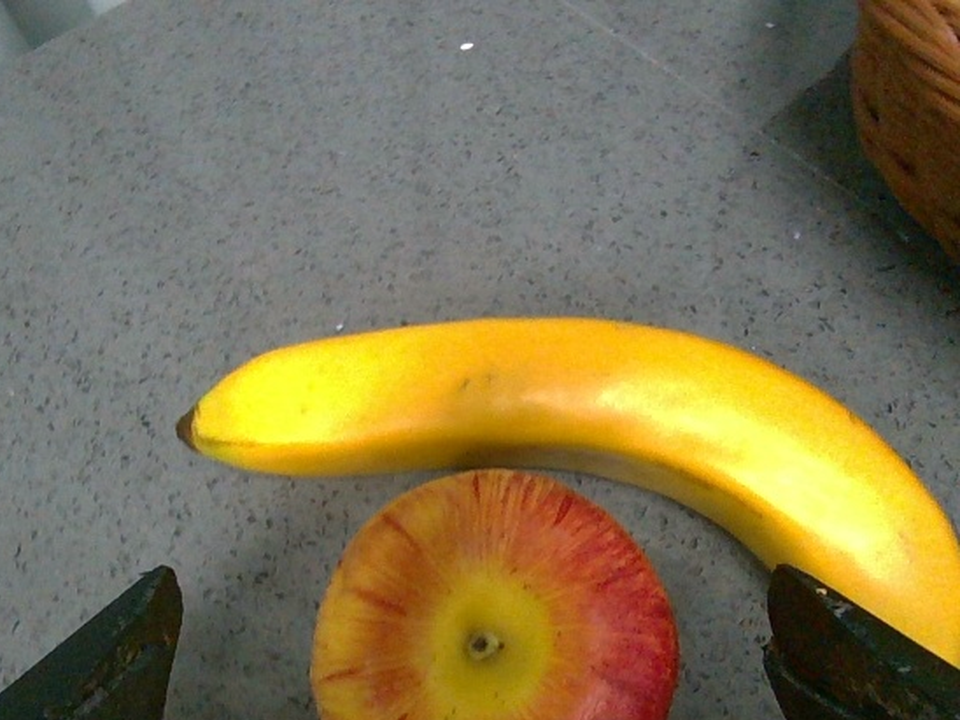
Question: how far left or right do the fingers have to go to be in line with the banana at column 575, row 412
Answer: My estimate is 0.031 metres to the right.

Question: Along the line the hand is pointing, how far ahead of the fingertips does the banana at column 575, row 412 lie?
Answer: 0.062 metres forward.

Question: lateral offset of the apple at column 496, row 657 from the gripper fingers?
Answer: Roughly 0.007 metres to the right for the apple at column 496, row 657.

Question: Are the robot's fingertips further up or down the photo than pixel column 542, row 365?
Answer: The robot's fingertips are further down in the photo.

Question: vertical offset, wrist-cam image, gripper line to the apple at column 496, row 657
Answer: 0.017 metres down in the wrist view.

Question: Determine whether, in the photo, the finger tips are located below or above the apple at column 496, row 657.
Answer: The finger tips appear above the apple at column 496, row 657 in the photo.

